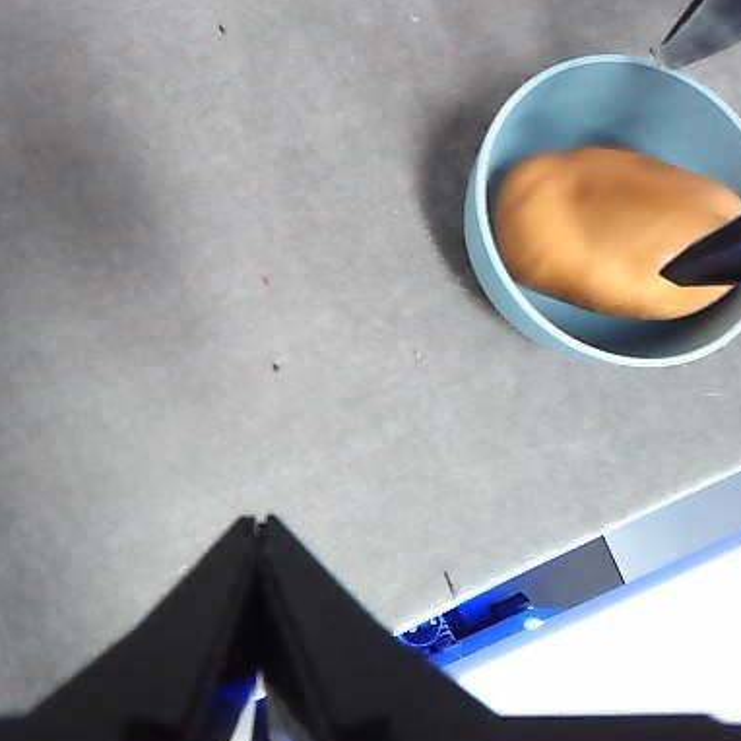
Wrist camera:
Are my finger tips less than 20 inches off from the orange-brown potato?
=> Yes
